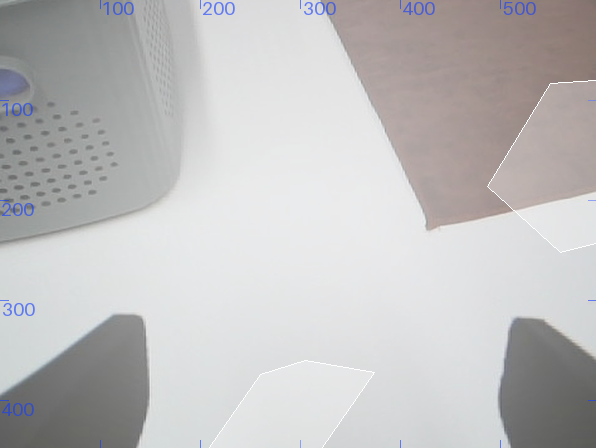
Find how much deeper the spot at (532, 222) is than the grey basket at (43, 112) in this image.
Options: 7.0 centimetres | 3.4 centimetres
7.0 centimetres
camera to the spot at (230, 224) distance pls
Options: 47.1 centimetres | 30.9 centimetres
47.1 centimetres
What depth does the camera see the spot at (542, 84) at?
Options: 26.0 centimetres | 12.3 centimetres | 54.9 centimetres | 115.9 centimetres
54.9 centimetres
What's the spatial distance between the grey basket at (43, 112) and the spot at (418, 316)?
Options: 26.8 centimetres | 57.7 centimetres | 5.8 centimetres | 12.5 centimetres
26.8 centimetres
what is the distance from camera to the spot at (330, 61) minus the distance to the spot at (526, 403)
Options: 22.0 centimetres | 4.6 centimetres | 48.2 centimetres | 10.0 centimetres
48.2 centimetres
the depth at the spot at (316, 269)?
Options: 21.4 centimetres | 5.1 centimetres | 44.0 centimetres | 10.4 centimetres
44.0 centimetres
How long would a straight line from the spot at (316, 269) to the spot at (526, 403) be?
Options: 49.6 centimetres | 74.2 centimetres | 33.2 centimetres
33.2 centimetres
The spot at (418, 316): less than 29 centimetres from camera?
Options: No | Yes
No
